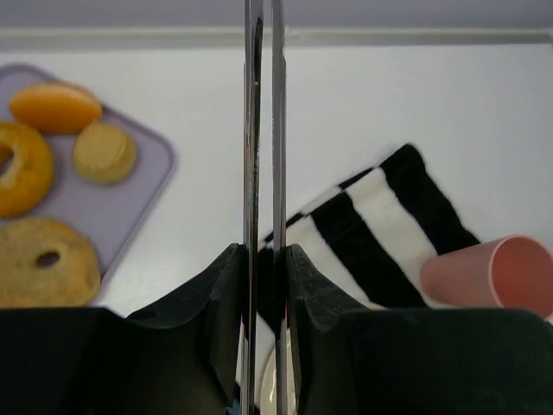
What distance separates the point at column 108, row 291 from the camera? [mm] 361
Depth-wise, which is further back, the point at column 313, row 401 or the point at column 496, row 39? point at column 496, row 39
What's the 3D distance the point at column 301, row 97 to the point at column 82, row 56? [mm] 277
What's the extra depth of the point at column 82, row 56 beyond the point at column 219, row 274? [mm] 301
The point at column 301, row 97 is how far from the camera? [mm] 461
